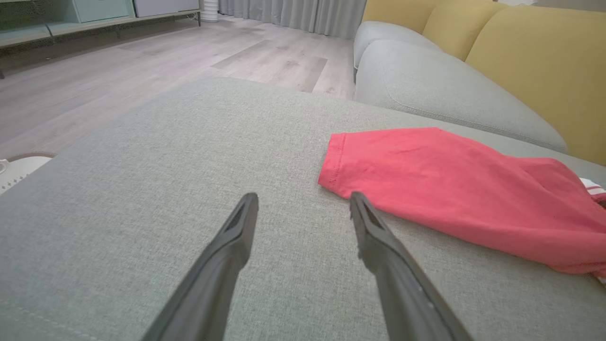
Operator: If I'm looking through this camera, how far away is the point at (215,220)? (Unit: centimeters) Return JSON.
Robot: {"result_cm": 20.2}
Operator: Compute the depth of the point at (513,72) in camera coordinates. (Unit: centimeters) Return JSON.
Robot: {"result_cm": 94.1}
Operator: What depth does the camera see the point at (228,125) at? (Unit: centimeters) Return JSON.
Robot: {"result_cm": 30.9}
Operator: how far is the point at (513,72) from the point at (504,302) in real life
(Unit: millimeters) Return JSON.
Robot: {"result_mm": 1198}
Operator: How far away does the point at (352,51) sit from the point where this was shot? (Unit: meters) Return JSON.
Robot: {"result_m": 2.631}
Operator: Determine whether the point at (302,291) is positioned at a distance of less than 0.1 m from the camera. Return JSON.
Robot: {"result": false}
